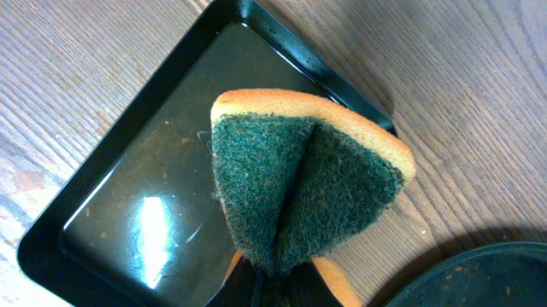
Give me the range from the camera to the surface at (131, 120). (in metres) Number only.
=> 0.221
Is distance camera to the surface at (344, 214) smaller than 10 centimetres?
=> yes
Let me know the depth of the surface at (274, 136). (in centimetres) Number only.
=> 7.0
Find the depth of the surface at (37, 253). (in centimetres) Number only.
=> 22.0
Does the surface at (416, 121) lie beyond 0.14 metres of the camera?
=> yes
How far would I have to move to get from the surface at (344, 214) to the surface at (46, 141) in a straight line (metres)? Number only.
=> 0.280
